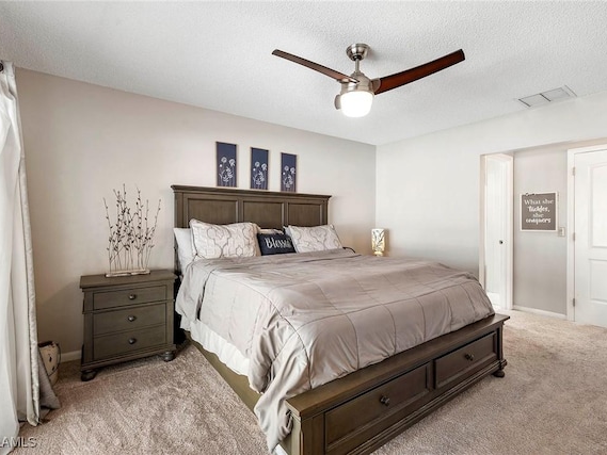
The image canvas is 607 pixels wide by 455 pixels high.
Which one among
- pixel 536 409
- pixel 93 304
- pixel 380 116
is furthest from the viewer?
pixel 380 116

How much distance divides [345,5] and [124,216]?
8.69 ft

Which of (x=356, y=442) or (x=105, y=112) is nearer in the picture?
(x=356, y=442)

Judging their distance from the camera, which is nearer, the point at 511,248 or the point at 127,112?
the point at 127,112

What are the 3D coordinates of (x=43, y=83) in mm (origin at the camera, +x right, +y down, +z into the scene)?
(-2249, -1245, 2724)

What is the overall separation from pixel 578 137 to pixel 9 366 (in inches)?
193

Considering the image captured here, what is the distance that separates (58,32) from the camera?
7.02 ft

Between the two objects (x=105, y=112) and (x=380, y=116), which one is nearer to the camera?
(x=105, y=112)

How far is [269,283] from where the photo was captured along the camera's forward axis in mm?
1975

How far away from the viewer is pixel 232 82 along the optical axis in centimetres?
286

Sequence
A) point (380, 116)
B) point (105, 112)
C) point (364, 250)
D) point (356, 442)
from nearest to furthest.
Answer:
point (356, 442) < point (105, 112) < point (380, 116) < point (364, 250)

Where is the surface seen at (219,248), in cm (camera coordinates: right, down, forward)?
(-82, 21, 308)

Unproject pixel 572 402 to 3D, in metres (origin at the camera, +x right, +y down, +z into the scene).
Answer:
(1.83, 1.19, 2.14)

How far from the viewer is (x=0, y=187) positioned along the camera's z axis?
1.77 m

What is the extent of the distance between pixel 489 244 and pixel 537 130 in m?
1.83

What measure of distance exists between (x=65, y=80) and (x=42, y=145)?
625mm

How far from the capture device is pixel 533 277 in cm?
421

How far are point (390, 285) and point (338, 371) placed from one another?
81 cm

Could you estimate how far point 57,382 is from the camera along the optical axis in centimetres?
240

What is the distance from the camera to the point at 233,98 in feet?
10.6

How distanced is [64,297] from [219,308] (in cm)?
165

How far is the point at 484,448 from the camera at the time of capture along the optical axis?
5.58 feet

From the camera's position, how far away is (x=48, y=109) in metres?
2.75
